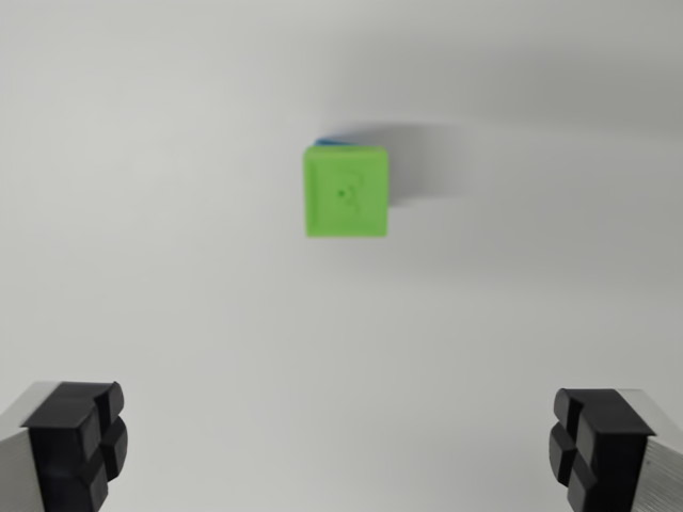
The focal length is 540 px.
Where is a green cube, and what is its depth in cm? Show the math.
Position in the image: (345, 176)
Edges: (305, 190), (387, 190)
Apparent span = 387 - 305 = 82 px
Physical span ≈ 5.3 cm
Depth = focal length · physical span / apparent span = 540 · 5.3 / 82 = 34.9 cm
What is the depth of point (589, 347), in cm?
49.3
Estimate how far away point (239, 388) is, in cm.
50.8
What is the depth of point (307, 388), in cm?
50.8
